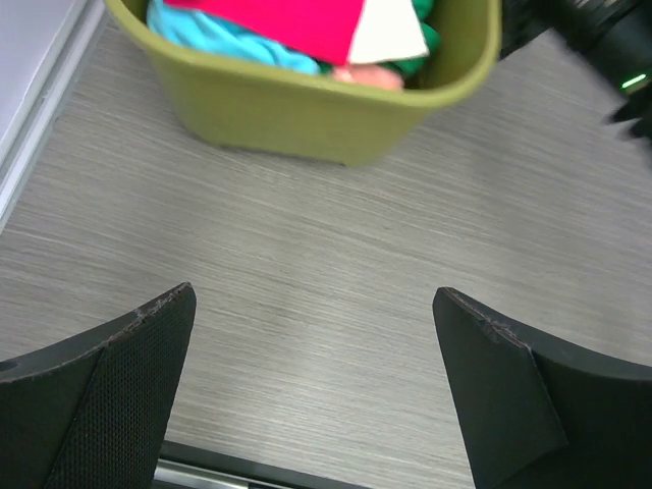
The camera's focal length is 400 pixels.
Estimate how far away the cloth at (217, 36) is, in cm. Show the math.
Real size ≈ 13.6 cm
Opposite edges: (146, 15), (318, 66)
Apparent size = √((318 - 146)² + (66 - 15)²) = 179 px
Distance = focal length × real size / apparent size = 400 × 13.6 / 179 = 30.4 cm
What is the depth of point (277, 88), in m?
0.268
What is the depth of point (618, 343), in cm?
44.5
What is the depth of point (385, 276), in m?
0.409
